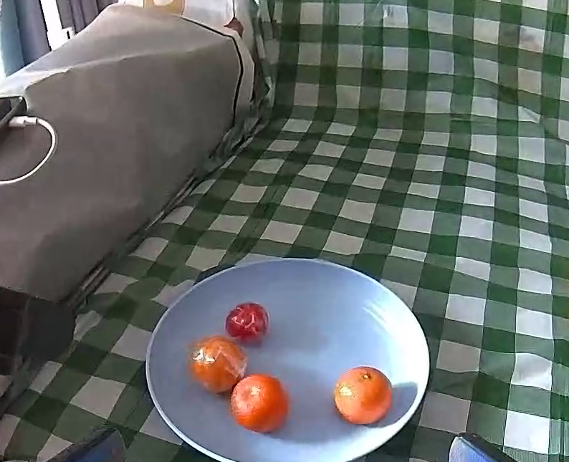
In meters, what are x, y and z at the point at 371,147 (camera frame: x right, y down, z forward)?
(0.104, -0.103, 0.642)

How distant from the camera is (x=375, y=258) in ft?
1.57

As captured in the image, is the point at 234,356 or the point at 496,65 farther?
the point at 496,65

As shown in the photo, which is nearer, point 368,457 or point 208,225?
point 368,457

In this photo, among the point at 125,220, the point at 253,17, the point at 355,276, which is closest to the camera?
the point at 355,276

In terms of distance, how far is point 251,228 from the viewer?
52.2 centimetres

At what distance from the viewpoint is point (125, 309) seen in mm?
433

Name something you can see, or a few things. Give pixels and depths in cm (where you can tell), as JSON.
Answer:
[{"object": "white charging cable", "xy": [26, 121]}, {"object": "green-and-white checked cloth", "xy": [510, 81], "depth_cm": 62.6}, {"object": "pale blue plate", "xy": [338, 296], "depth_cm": 42.1}, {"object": "glossy clear wrapper", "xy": [216, 364]}]

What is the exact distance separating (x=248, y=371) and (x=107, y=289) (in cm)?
16.2

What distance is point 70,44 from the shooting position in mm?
530

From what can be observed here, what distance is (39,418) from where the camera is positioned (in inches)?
13.33

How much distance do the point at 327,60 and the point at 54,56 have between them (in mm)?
358

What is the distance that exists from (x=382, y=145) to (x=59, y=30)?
0.65 metres

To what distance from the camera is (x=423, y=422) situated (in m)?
0.33

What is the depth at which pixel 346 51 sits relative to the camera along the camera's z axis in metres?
0.69

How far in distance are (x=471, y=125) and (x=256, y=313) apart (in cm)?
40.5

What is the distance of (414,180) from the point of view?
579mm

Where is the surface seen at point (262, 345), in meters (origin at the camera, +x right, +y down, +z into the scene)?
(-0.016, 0.085, 0.394)
